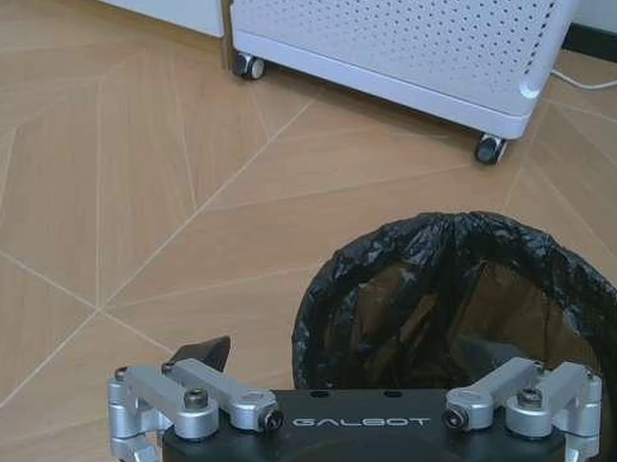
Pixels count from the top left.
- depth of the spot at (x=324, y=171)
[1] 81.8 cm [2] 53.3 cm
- 1
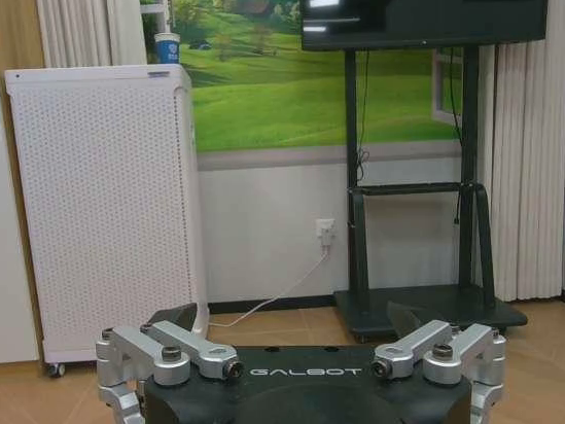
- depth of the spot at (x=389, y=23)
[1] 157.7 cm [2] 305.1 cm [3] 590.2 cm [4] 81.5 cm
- 1
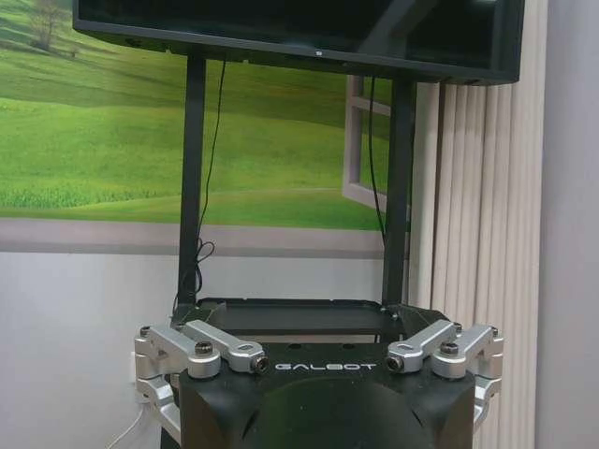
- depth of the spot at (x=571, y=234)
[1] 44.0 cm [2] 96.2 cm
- 2
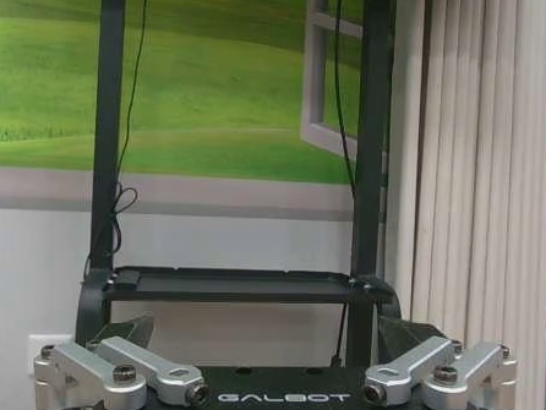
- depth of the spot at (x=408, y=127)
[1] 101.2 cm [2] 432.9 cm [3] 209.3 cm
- 1
